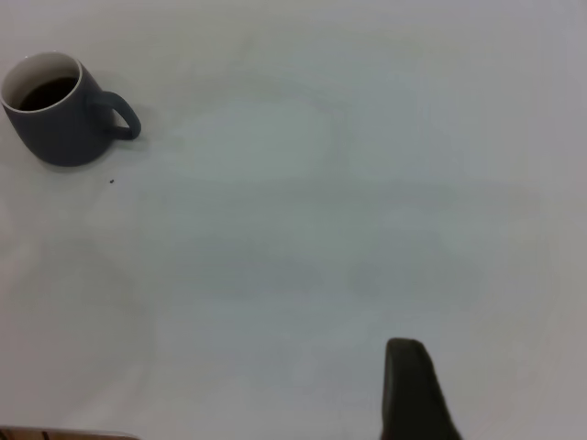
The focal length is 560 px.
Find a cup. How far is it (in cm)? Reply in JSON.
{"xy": [58, 109], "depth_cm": 51.4}
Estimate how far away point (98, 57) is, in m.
0.672
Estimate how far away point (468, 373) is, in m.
0.471
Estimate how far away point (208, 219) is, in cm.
55.5
